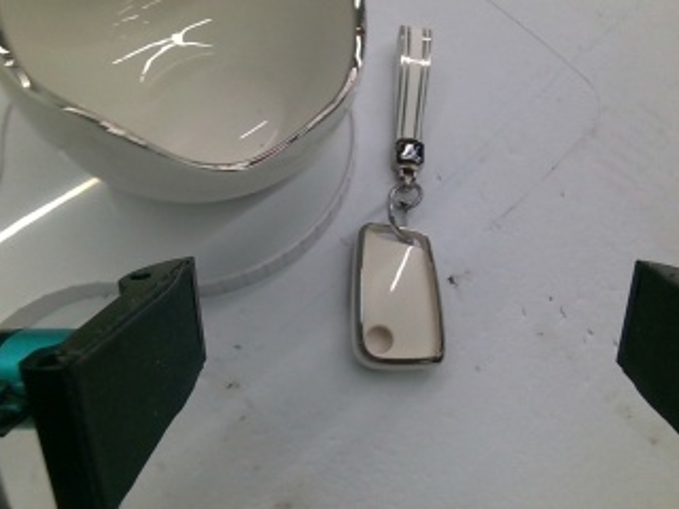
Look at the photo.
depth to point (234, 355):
20 cm
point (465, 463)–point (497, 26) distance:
26 cm
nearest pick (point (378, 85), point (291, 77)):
point (291, 77)
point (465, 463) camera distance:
20 cm
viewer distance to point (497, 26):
29 cm
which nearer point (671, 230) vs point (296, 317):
point (296, 317)
